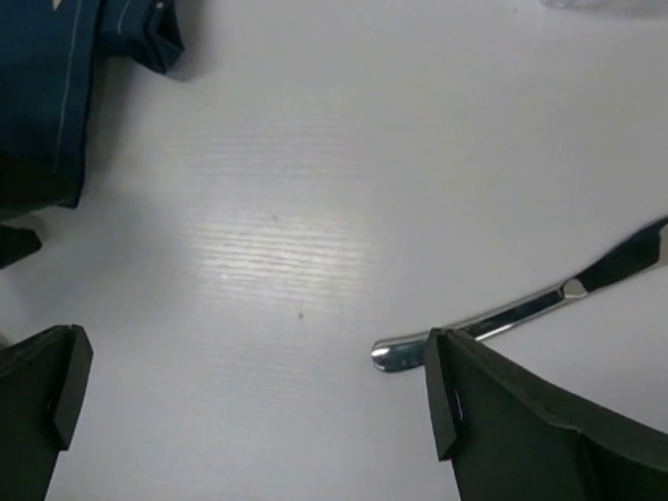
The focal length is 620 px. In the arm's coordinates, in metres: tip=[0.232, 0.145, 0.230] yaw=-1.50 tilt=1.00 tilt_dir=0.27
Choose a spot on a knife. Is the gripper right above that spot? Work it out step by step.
Knife: pixel (581, 291)
Where the gripper would land: (382, 331)
Error right in the image ≈ 0.105 m
Error up in the image ≈ 0.022 m
Image right, in the arm's axes = (cos(yaw), sin(yaw)) = (cos(-1.50), sin(-1.50)) = (0.071, -0.997)
Image up, in the arm's axes = (-sin(yaw), cos(yaw)) = (0.997, 0.071)
Move = error right · image right + error up · image up = 0.105 · (0.071, -0.997) + 0.022 · (0.997, 0.071) = (0.029, -0.103) m
New position = tip + move = (0.232, 0.145) + (0.029, -0.103) = (0.261, 0.042) m
Length of the move = √(0.029² + (-0.103)²) = 0.107 m
Lined up (within 0.02 m)? 0.107 ≥ 0.02, so no
